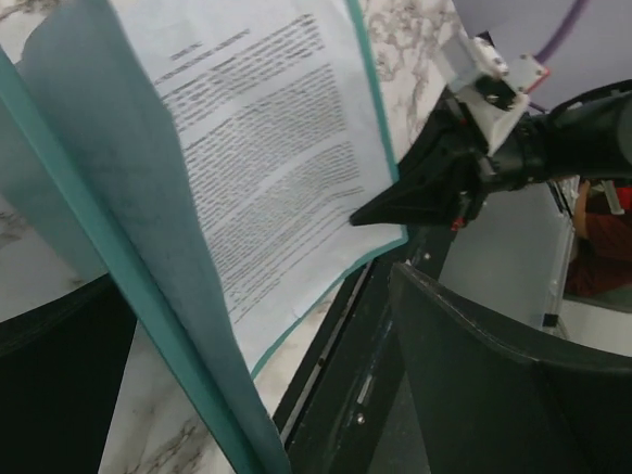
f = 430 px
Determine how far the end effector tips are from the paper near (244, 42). ~0.168 m
